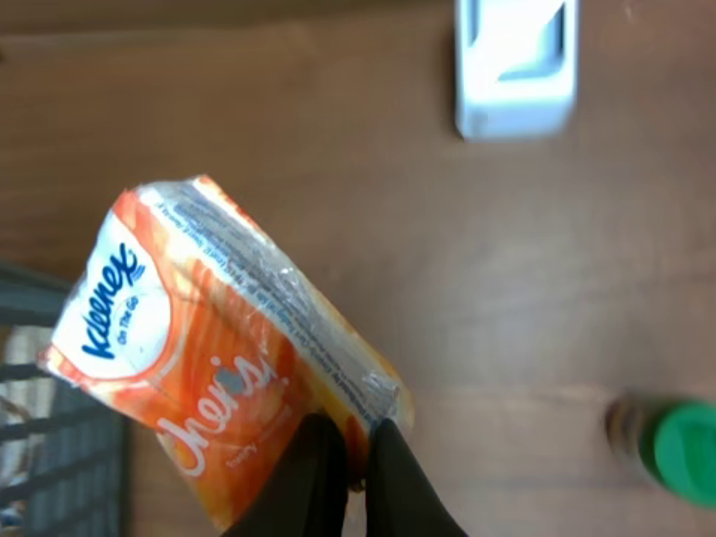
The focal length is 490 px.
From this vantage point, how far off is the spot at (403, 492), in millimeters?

approximately 64 millimeters

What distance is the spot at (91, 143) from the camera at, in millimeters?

approximately 502 millimeters

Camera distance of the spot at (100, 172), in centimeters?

approximately 49.5 centimeters

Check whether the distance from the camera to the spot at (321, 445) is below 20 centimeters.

yes

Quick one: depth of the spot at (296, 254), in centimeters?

approximately 45.7 centimeters

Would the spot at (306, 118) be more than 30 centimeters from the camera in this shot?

yes

